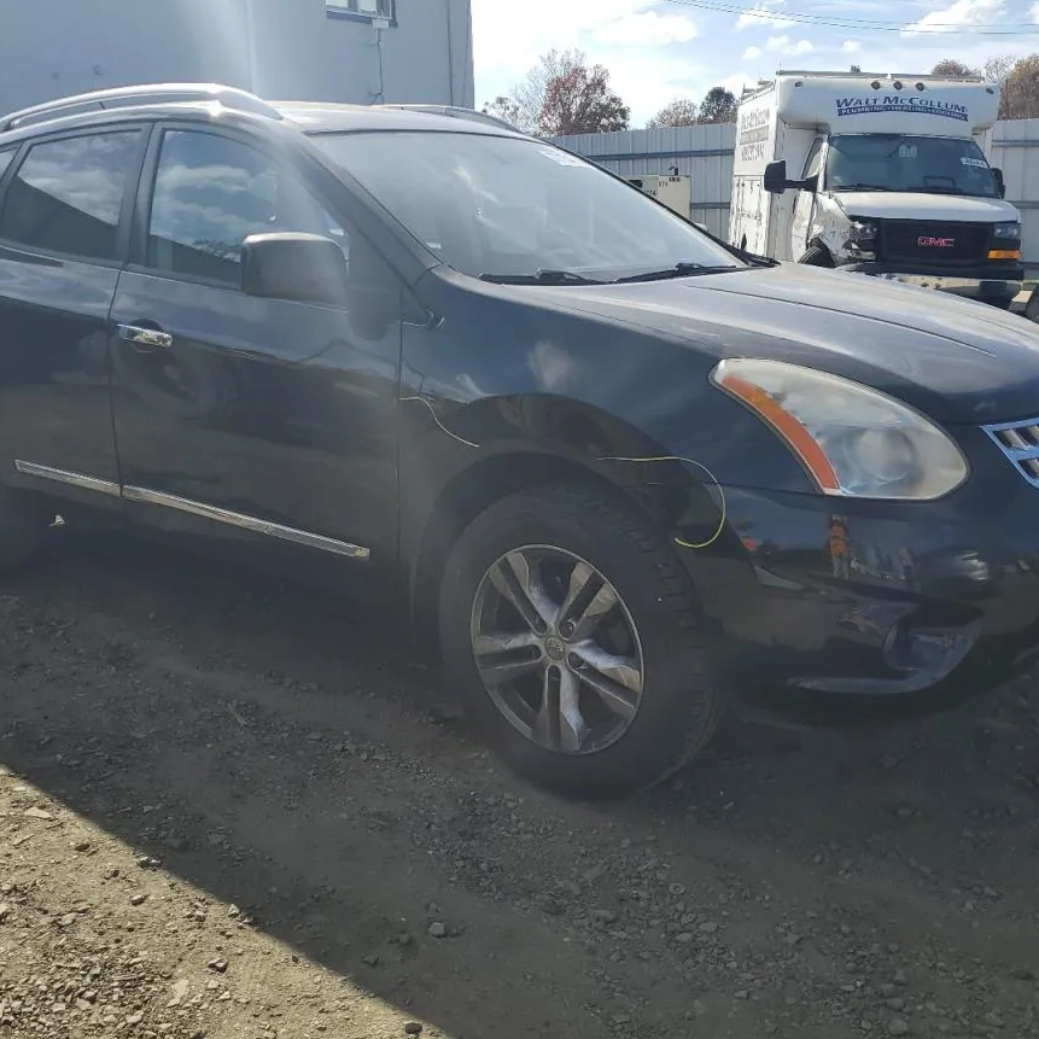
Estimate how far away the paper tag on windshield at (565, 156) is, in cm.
463.3
